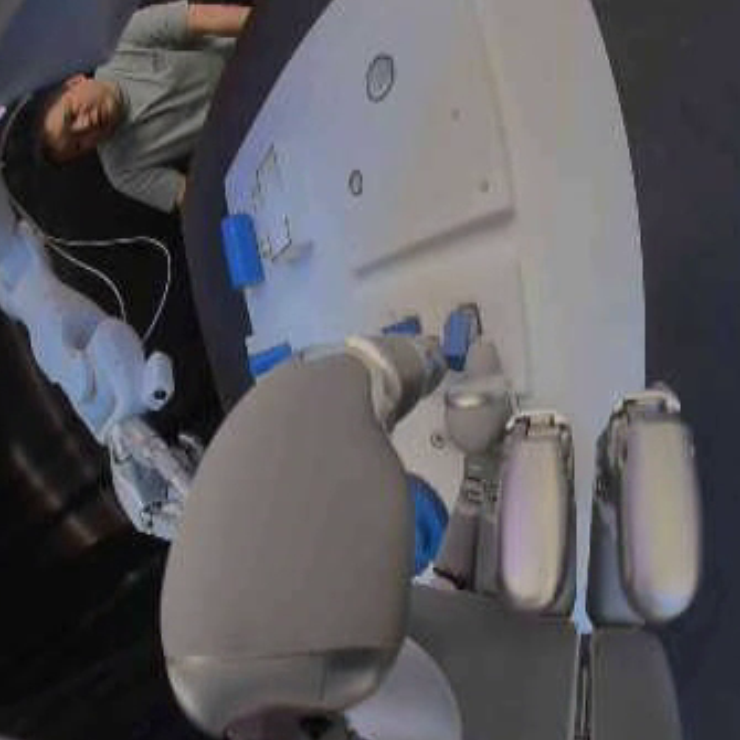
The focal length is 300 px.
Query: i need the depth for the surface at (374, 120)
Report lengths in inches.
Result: Maybe 6.0 in.
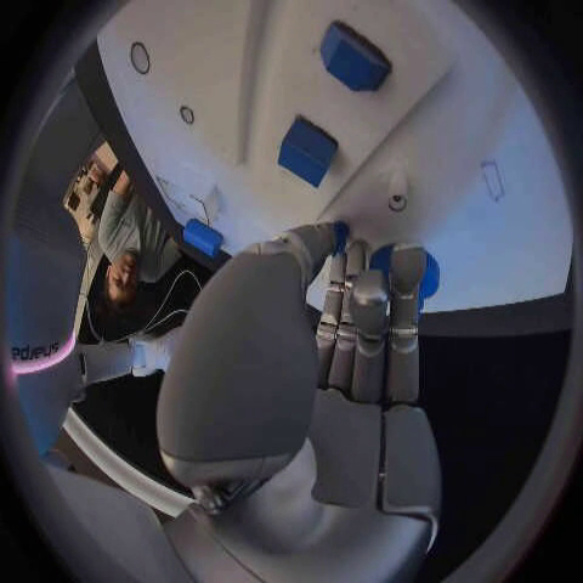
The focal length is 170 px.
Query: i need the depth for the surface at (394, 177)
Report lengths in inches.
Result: Maybe 2.7 in.
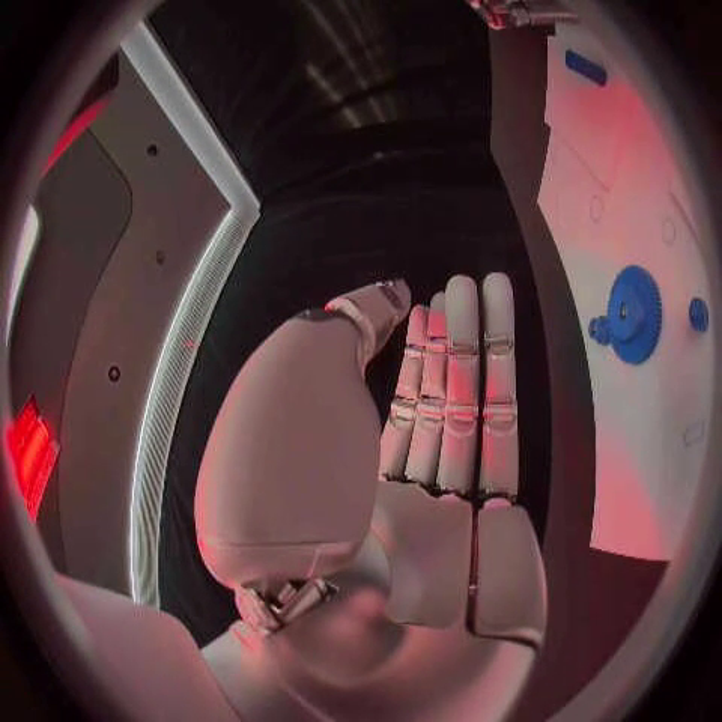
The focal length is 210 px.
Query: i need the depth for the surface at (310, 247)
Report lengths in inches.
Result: Maybe 36.4 in.
